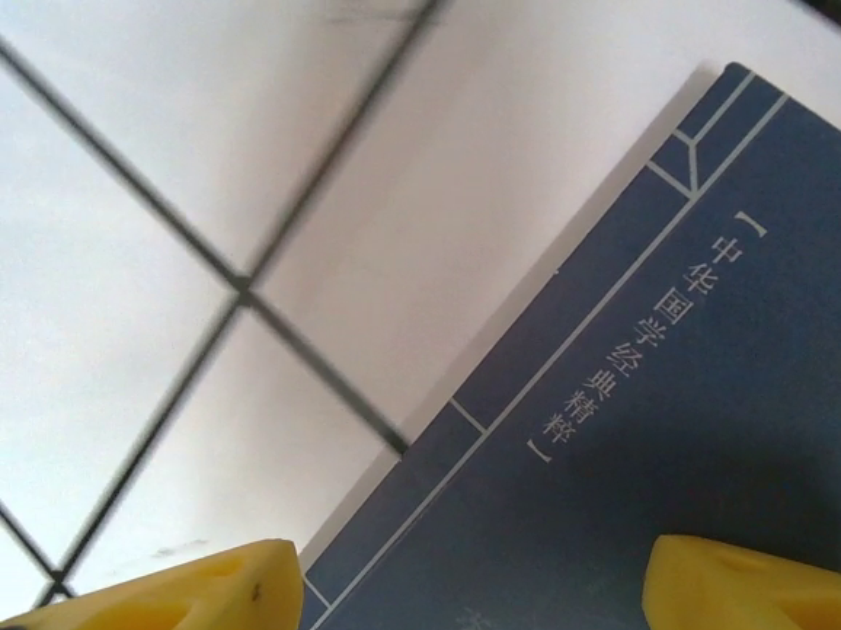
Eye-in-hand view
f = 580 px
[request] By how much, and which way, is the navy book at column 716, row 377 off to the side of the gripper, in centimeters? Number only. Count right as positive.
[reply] +3.7
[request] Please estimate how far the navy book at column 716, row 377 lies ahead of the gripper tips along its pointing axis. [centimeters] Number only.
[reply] 1.0
